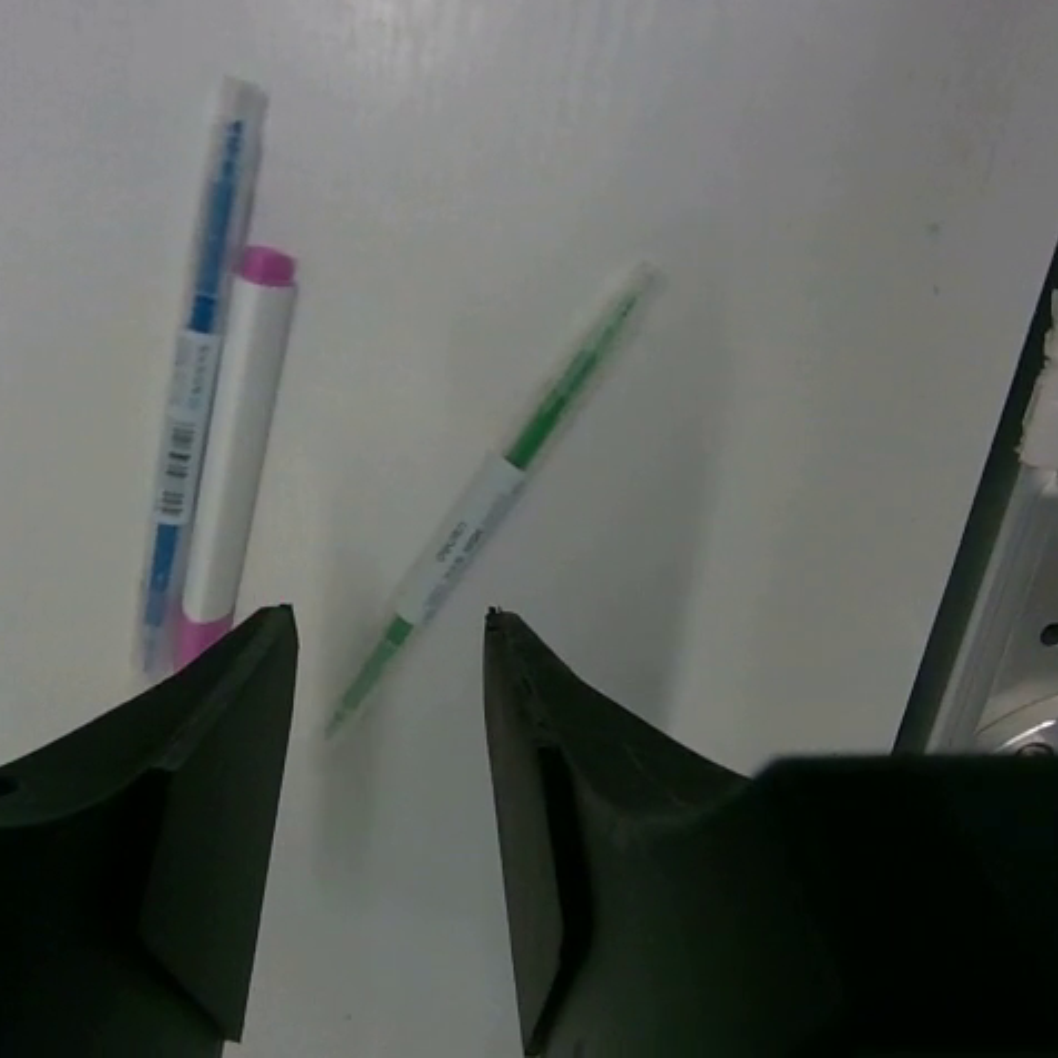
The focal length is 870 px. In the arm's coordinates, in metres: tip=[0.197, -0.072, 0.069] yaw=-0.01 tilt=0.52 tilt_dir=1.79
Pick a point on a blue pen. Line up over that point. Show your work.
Blue pen: at (196, 370)
Where the gripper would land: (429, 499)
Offset right in the image ≈ -0.054 m
Offset up in the image ≈ 0.031 m
Image right, in the arm's axes = (cos(yaw), sin(yaw)) = (cos(-0.01), sin(-0.01)) = (1.000, -0.010)
Image up, in the arm's axes = (-sin(yaw), cos(yaw)) = (0.010, 1.000)
Move = offset right × image right + offset up × image up = -0.054 × (1.000, -0.010) + 0.031 × (0.010, 1.000) = (-0.054, 0.032) m
New position = tip + move = (0.197, -0.072) + (-0.054, 0.032) = (0.143, -0.040) m
Distance to move = √((-0.054)² + 0.032²) = 0.063 m
Lined up to begin with (within 0.02 m)? 0.063 ≥ 0.02, so no
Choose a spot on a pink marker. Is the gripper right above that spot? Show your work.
Pink marker: at (238, 436)
Where the gripper would land: (429, 499)
Offset right in the image ≈ -0.045 m
Offset up in the image ≈ 0.016 m
Image right, in the arm's axes = (cos(yaw), sin(yaw)) = (cos(-0.01), sin(-0.01)) = (1.000, -0.010)
Image up, in the arm's axes = (-sin(yaw), cos(yaw)) = (0.010, 1.000)
Move = offset right × image right + offset up × image up = -0.045 × (1.000, -0.010) + 0.016 × (0.010, 1.000) = (-0.045, 0.016) m
New position = tip + move = (0.197, -0.072) + (-0.045, 0.016) = (0.152, -0.056) m
Distance to move = √((-0.045)² + 0.016²) = 0.048 m
Lined up (within 0.02 m)? 0.048 ≥ 0.02, so no
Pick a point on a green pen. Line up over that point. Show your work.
Green pen: at (492, 514)
Where the gripper would land: (429, 499)
Offset right in the image ≈ 0.015 m
Offset up in the image ≈ -0.004 m
Image right, in the arm's axes = (cos(yaw), sin(yaw)) = (cos(-0.01), sin(-0.01)) = (1.000, -0.010)
Image up, in the arm's axes = (-sin(yaw), cos(yaw)) = (0.010, 1.000)
Move = offset right × image right + offset up × image up = 0.015 × (1.000, -0.010) + (-0.004) × (0.010, 1.000) = (0.015, -0.004) m
New position = tip + move = (0.197, -0.072) + (0.015, -0.004) = (0.212, -0.076) m
Distance to move = √(0.015² + (-0.004)²) = 0.016 m
Lined up to begin with (within 0.02 m)? 0.016 < 0.02, so yes
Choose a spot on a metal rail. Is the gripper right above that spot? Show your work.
Metal rail: at (1036, 636)
Where the gripper would land: (429, 499)
Offset right in the image ≈ 0.147 m
Offset up in the image ≈ -0.030 m
Image right, in the arm's axes = (cos(yaw), sin(yaw)) = (cos(-0.01), sin(-0.01)) = (1.000, -0.010)
Image up, in the arm's axes = (-sin(yaw), cos(yaw)) = (0.010, 1.000)
Move = offset right × image right + offset up × image up = 0.147 × (1.000, -0.010) + (-0.030) × (0.010, 1.000) = (0.147, -0.031) m
New position = tip + move = (0.197, -0.072) + (0.147, -0.031) = (0.344, -0.103) m
Distance to move = √(0.147² + (-0.031)²) = 0.150 m
Lined up (within 0.02 m)? 0.150 ≥ 0.02, so no
